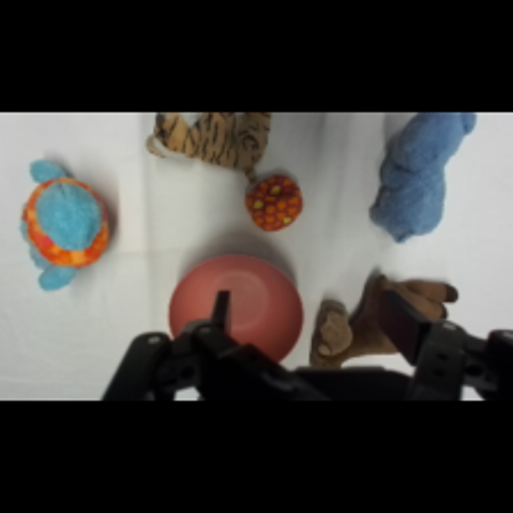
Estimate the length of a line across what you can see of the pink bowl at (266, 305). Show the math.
Actual size ≈ 17.4 cm
Edge pixels: (177, 287), (301, 318)
Apparent size = √((301 - 177)² + (318 - 287)²) = 128 px
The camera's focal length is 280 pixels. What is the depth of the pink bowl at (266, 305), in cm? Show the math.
Distance = focal length × actual size / apparent size = 280 × 17.4 / 128 = 38.1 cm
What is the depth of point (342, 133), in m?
0.356
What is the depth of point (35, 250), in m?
0.335
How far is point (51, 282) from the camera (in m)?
0.340
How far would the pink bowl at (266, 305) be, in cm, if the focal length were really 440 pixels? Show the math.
Distance = focal length × actual size / apparent size = 440 × 17.4 / 128 = 59.8 cm
